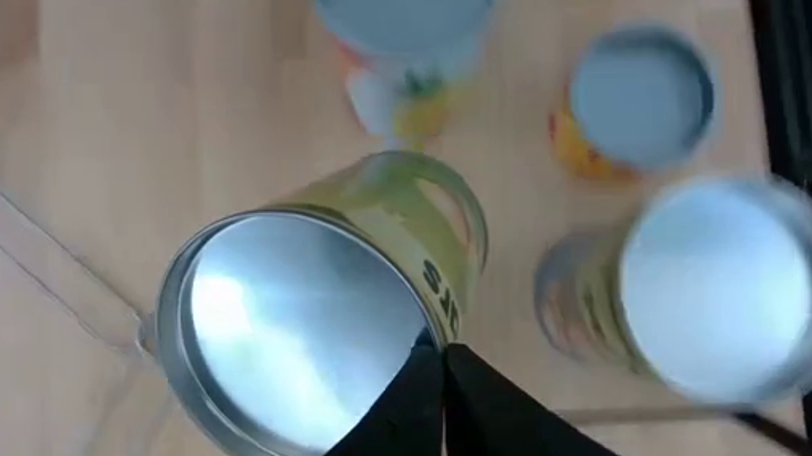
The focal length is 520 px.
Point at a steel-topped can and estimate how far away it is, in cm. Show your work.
Location: (699, 293)
Endpoints: (695, 181), (695, 400)
Apparent size = 400 - 181 = 219 px
Physical size ≈ 6.4 cm
Depth = focal length × physical size / apparent size = 520 × 6.4 / 219 = 15.2 cm
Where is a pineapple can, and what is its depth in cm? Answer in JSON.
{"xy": [405, 26], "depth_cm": 17.9}
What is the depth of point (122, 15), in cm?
31.1
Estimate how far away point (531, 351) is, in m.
0.25
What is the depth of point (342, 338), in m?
0.13
